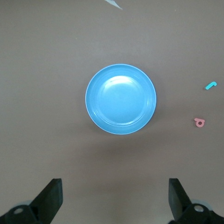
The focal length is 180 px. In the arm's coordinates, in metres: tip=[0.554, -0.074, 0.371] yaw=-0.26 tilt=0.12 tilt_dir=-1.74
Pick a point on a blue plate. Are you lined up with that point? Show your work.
Blue plate: pixel (120, 99)
Where the gripper would land: (122, 109)
Offset right in the image ≈ -0.004 m
Offset up in the image ≈ 0.029 m
Image right, in the arm's axes = (cos(yaw), sin(yaw)) = (cos(-0.26), sin(-0.26)) = (0.966, -0.257)
Image up, in the arm's axes = (-sin(yaw), cos(yaw)) = (0.257, 0.966)
Move = offset right * image right + offset up * image up = -0.004 * (0.966, -0.257) + 0.029 * (0.257, 0.966) = (0.004, 0.029) m
New position = tip + move = (0.554, -0.074) + (0.004, 0.029) = (0.558, -0.045) m
Distance to move = sqrt(0.004^2 + 0.029^2) = 0.029 m
Lined up (within 0.02 m)? 0.029 >= 0.02, so no
